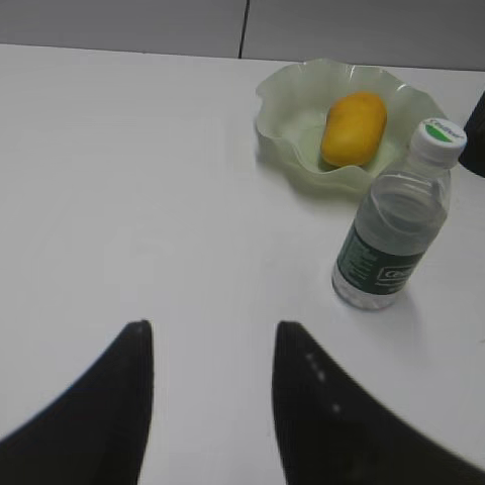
Which one's further back, the bottle at [401, 212] or the mango? Format: JSON
=> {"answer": "mango"}
I need the width of the bottle at [401, 212]. I need it in metres. Format: JSON
=> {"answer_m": 0.056}
